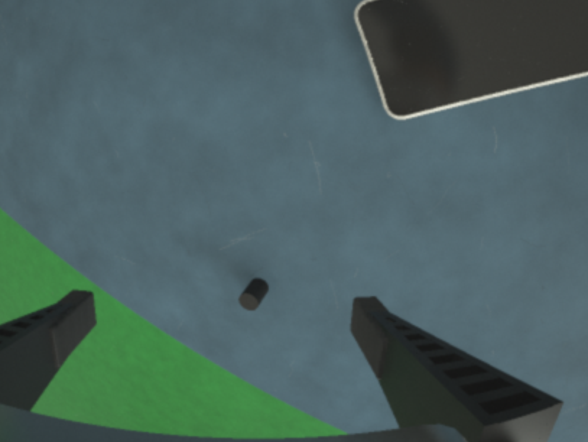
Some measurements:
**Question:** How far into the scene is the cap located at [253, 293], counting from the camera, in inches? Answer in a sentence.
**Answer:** Along the camera's viewing axis, the cap located at [253, 293] is 11.0 inches out.

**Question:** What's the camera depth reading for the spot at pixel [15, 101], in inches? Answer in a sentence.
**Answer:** The spot at pixel [15, 101] is at a depth of 12.0 inches.

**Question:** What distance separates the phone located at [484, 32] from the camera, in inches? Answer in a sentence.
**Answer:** The phone located at [484, 32] is at a depth of 6.9 inches.

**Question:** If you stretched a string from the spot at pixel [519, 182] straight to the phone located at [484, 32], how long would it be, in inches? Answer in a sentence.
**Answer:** The segment joining the spot at pixel [519, 182] and the phone located at [484, 32] has a length of 3.6 inches.

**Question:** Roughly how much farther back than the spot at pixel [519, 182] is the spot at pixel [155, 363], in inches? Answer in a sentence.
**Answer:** Compared with the spot at pixel [519, 182], the spot at pixel [155, 363] is farther from the lens by 50.1 inches.

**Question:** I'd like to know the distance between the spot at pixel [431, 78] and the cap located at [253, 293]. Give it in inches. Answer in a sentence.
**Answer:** The 3D distance between the spot at pixel [431, 78] and the cap located at [253, 293] comes to 7.4 inches.

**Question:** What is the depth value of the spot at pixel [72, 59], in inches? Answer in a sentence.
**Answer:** Along the camera's viewing axis, the spot at pixel [72, 59] is 10.4 inches out.

